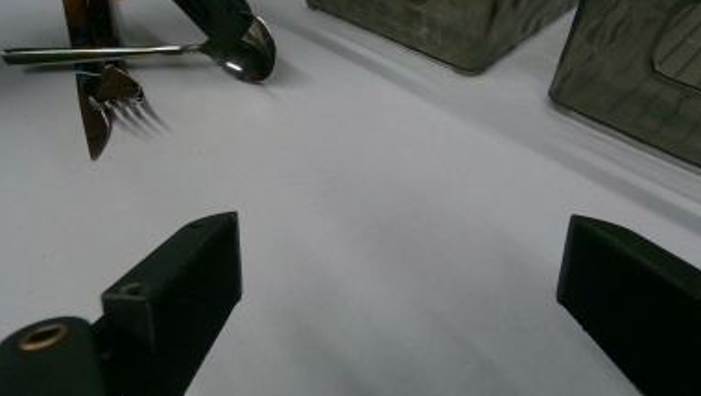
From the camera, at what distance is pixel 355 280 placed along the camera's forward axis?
144 millimetres

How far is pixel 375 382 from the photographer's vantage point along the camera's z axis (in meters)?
0.121

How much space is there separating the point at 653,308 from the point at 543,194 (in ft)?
0.325

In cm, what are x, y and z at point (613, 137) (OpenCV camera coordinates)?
(11.9, -2.8, 17.8)

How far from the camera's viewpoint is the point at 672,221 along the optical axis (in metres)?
0.147

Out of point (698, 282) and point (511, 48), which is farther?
point (511, 48)

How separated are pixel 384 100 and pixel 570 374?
148mm

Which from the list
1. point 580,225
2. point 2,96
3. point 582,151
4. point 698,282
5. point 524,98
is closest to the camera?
point 698,282

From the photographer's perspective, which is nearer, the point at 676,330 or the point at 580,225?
the point at 676,330

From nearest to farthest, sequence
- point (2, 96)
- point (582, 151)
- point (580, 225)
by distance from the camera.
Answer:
point (580, 225) < point (582, 151) < point (2, 96)

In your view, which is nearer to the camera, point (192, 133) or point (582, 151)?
point (582, 151)

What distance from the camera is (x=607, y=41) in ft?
0.523

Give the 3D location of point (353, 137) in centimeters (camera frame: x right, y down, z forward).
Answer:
(0.1, -2.9, 19.4)

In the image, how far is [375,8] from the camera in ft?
0.783

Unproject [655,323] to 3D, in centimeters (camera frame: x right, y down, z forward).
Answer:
(5.3, 2.2, 6.7)

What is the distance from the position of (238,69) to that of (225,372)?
170 mm

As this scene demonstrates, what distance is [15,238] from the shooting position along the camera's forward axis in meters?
0.174

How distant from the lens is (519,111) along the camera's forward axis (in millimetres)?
195

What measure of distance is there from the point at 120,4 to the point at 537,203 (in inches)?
13.75

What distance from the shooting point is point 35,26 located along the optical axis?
313 millimetres

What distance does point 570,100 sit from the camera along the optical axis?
0.185m

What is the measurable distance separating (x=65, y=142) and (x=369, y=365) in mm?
199

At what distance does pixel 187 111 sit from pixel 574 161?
196 millimetres
